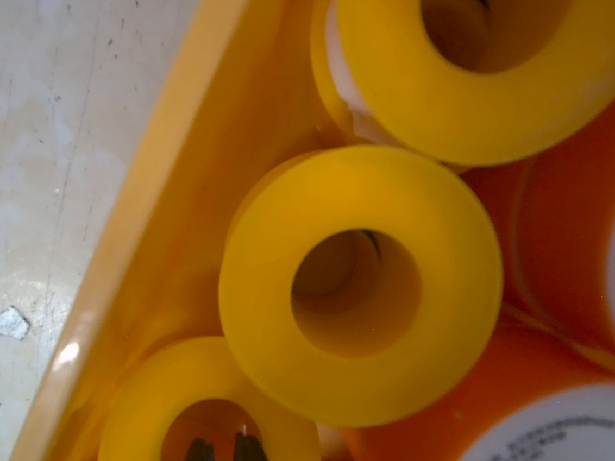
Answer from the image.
Question: I want to know how far the spot at (368, 96) is from the camera.
Answer: 80 millimeters.

Question: The spot at (395, 134) and the spot at (386, 176): distance?
Answer: 8 millimeters.

Question: What depth does the camera see the spot at (386, 176) at?
Answer: 83 millimeters.

Question: Determine whether the spot at (594, 64) is located at a distance greater than 120 millimeters from the camera. Return a boolean.
Answer: False

Question: what is distance between the spot at (368, 96) and the spot at (391, 36)
Answer: 11 millimeters.

Question: What's the depth to the spot at (450, 179)?
Answer: 85 millimeters.

